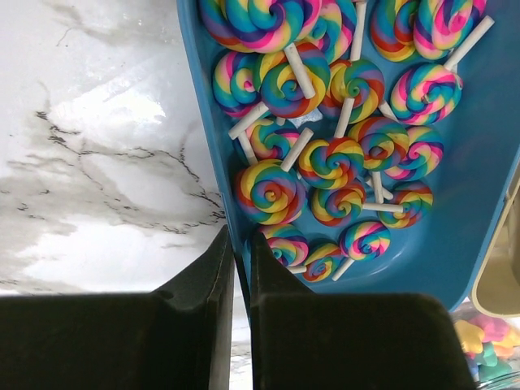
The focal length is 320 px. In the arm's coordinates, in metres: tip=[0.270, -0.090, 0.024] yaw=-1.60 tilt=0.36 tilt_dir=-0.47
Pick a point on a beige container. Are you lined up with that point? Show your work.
Beige container: at (496, 292)
Where the gripper would land: (248, 239)
Error right in the picture ≈ 0.137 m
Error up in the picture ≈ -0.045 m
Picture right, in the arm's axes = (cos(yaw), sin(yaw)) = (cos(-1.60), sin(-1.60)) = (-0.029, -1.000)
Picture up, in the arm's axes = (-sin(yaw), cos(yaw)) = (1.000, -0.029)
Move = error right × picture right + error up × picture up = 0.137 × (-0.029, -1.000) + (-0.045) × (1.000, -0.029) = (-0.049, -0.136) m
Target = tip + move = (0.270, -0.090) + (-0.049, -0.136) = (0.221, -0.226) m
Distance to move = √((-0.049)² + (-0.136)²) = 0.145 m
Lined up (within 0.02 m)? 0.145 ≥ 0.02, so no
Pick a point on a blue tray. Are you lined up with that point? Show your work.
Blue tray: at (434, 256)
Where the gripper would land: (248, 239)
Error right in the picture ≈ 0.091 m
Error up in the picture ≈ -0.014 m
Picture right, in the arm's axes = (cos(yaw), sin(yaw)) = (cos(-1.60), sin(-1.60)) = (-0.029, -1.000)
Picture up, in the arm's axes = (-sin(yaw), cos(yaw)) = (1.000, -0.029)
Move = error right × picture right + error up × picture up = 0.091 × (-0.029, -1.000) + (-0.014) × (1.000, -0.029) = (-0.017, -0.091) m
Target = tip + move = (0.270, -0.090) + (-0.017, -0.091) = (0.253, -0.181) m
Distance to move = √((-0.017)² + (-0.091)²) = 0.093 m
Lined up (within 0.02 m)? 0.093 ≥ 0.02, so no
